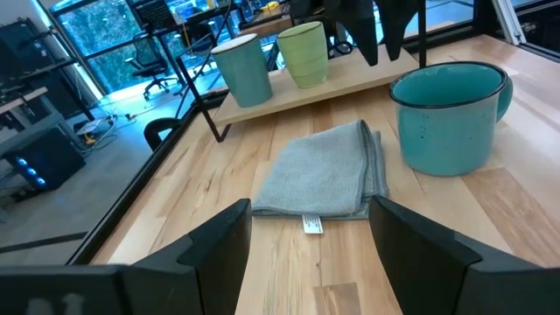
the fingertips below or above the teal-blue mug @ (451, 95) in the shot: below
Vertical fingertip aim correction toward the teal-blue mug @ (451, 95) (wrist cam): up
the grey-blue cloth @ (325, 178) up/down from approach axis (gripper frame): down: 9.0 centimetres
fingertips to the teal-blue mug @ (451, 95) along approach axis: 25.1 centimetres
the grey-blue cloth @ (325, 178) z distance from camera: 36.2 centimetres
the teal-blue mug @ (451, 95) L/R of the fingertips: right
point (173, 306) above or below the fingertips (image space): below
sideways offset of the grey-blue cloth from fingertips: right: 4.4 centimetres
